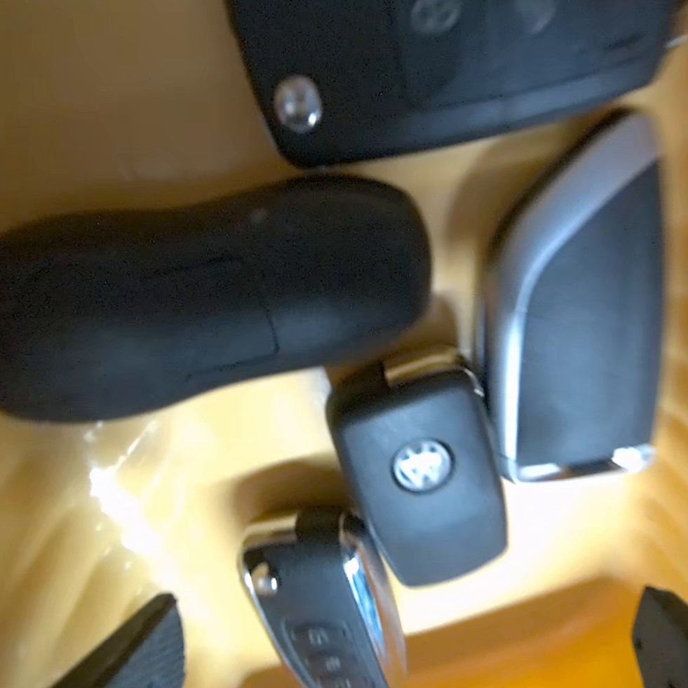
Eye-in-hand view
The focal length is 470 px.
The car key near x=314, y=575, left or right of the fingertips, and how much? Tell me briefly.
About 21 mm to the left.

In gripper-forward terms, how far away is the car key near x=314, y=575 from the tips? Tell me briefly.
15 mm forward.

